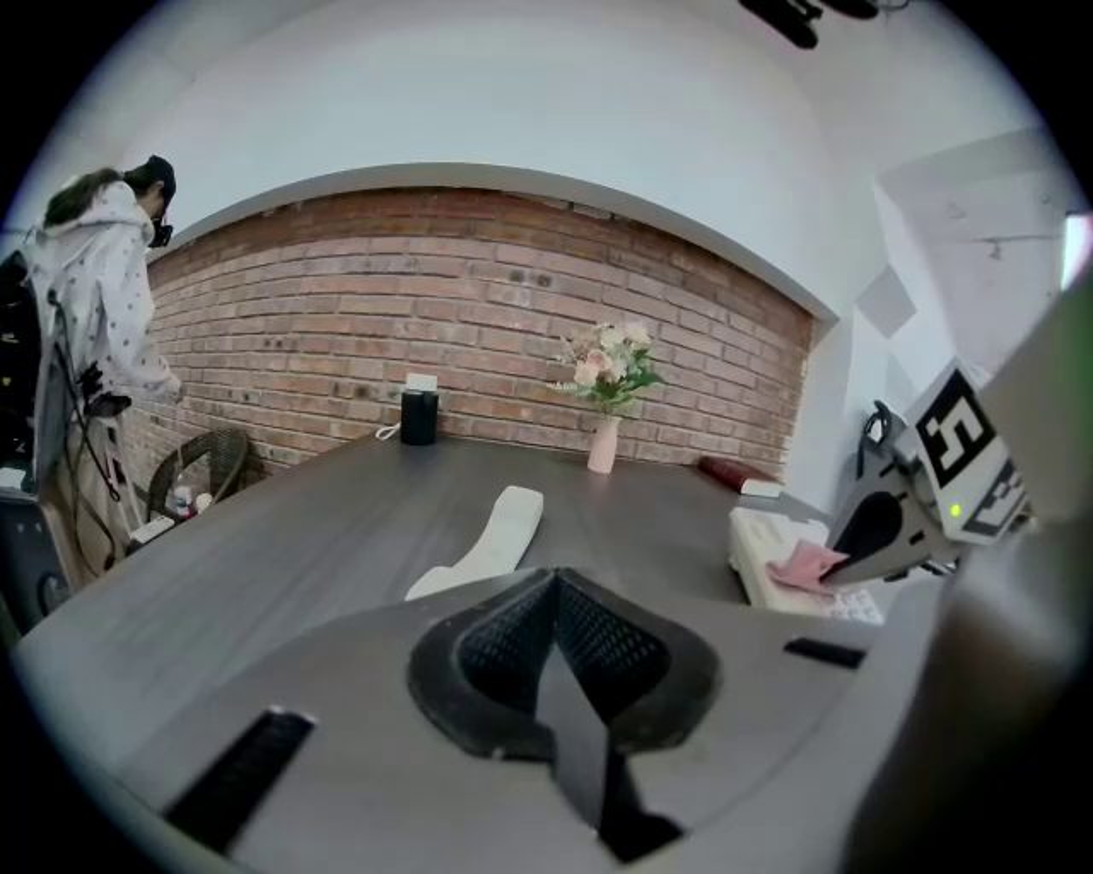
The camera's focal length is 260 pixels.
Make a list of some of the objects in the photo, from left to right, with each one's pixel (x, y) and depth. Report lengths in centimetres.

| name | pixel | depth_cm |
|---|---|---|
| pink vase | [605, 441] | 56.5 |
| flower bouquet | [610, 361] | 44.2 |
| dark red book | [743, 478] | 56.4 |
| white telephone base | [757, 538] | 22.8 |

